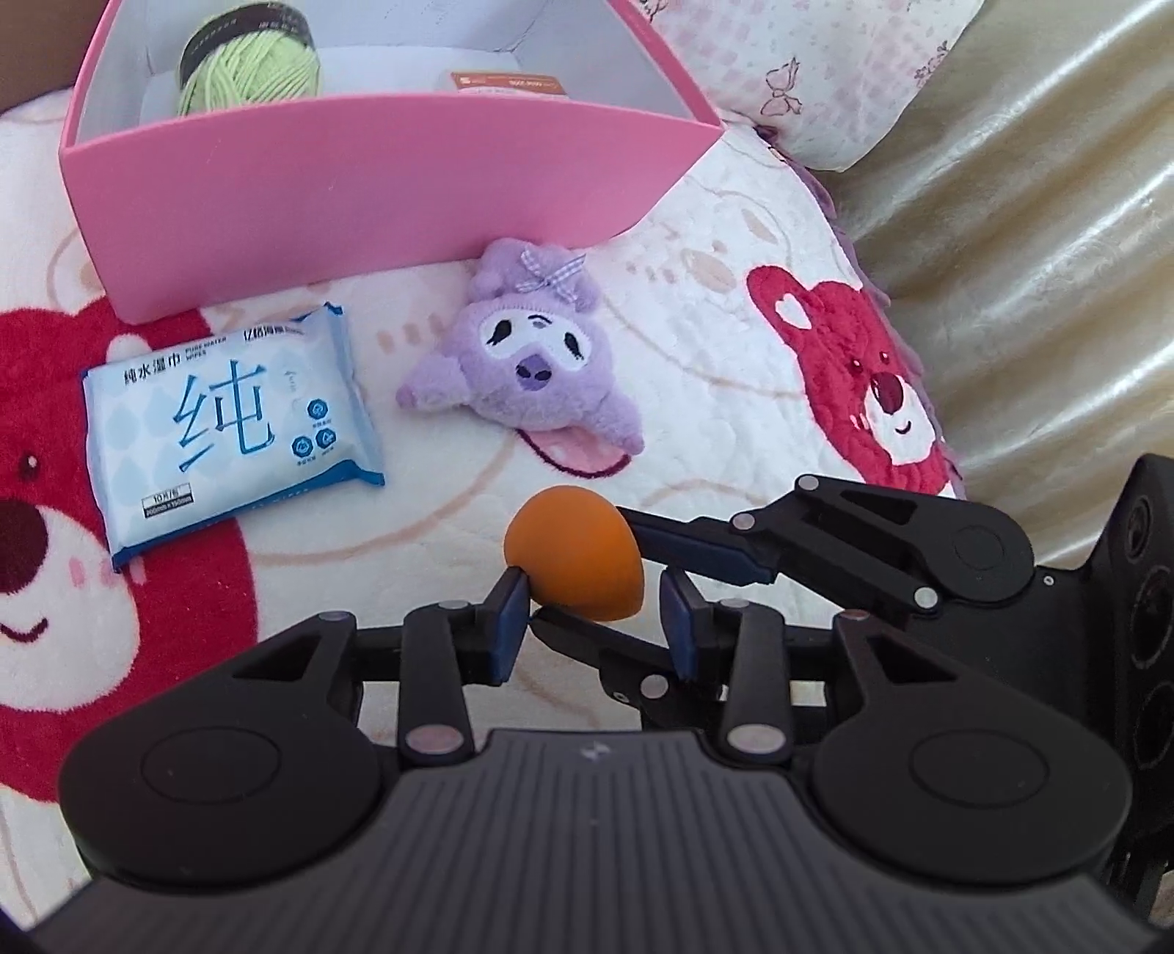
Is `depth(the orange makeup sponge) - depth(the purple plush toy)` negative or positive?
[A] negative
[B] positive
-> A
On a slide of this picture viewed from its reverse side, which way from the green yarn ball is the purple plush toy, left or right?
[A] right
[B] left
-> B
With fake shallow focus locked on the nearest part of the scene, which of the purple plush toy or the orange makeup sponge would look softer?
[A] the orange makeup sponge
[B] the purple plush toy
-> B
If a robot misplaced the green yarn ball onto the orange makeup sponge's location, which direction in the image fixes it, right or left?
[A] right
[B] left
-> B
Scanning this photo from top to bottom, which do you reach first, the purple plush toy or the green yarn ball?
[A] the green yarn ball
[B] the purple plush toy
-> A
